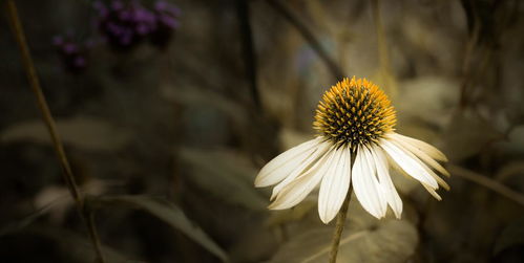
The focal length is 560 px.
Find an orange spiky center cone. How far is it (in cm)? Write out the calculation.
Position in the image: (354, 113)
Edge pixels: (315, 115), (394, 111)
Apparent size = sqrt((394 - 315)**2 + (115 - 111)**2) = 79 px
True size ~ 3.3 cm
Depth = focal length * true size / apparent size = 560 * 3.3 / 79 = 23.4 cm
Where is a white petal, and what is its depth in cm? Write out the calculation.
Position in the image: (335, 185)
Edge pixels: (323, 222), (347, 148)
Apparent size = sqrt((347 - 323)**2 + (222 - 148)**2) = 78 px
True size ~ 2.8 cm
Depth = focal length * true size / apparent size = 560 * 2.8 / 78 = 20.1 cm
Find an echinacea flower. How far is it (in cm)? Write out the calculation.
Position in the image: (358, 146)
Edge pixels: (255, 179), (432, 146)
Apparent size = sqrt((432 - 255)**2 + (179 - 146)**2) = 180 px
True size ~ 7.0 cm
Depth = focal length * true size / apparent size = 560 * 7.0 / 180 = 21.8 cm
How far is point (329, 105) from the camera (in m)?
0.238
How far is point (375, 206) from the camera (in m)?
0.191
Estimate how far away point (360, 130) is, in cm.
22.7
